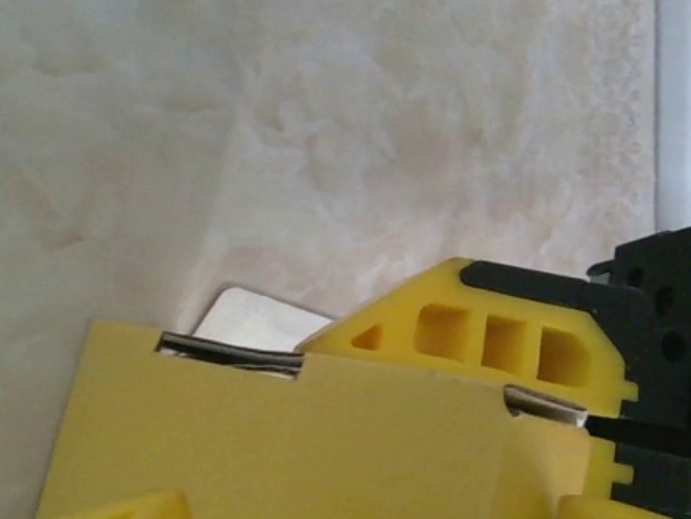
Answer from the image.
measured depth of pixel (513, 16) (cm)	36.8
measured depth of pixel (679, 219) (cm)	68.8
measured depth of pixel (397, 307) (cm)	12.2
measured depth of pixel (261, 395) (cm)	11.6
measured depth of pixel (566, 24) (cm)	43.1
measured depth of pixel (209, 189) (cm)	20.4
